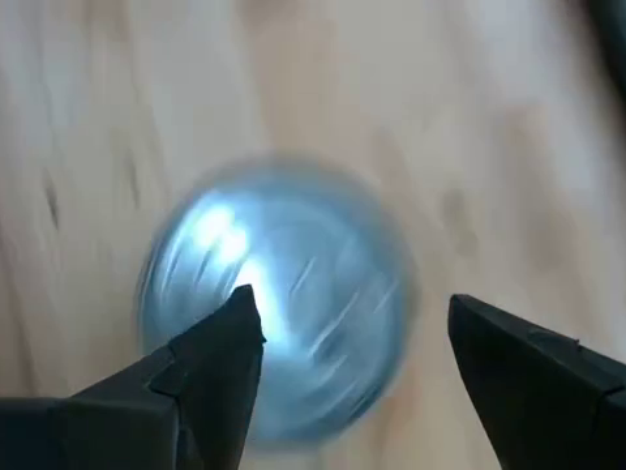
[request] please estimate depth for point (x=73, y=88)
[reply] Roughly 151 mm from the viewpoint.
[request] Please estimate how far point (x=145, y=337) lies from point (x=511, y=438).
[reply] That's roughly 111 mm.
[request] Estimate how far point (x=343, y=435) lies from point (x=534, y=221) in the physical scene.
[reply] I'd say 140 mm.
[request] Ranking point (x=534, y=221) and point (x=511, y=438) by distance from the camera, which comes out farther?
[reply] Farther: point (x=534, y=221)
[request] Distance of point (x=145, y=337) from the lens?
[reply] Point (x=145, y=337) sits about 140 mm away.
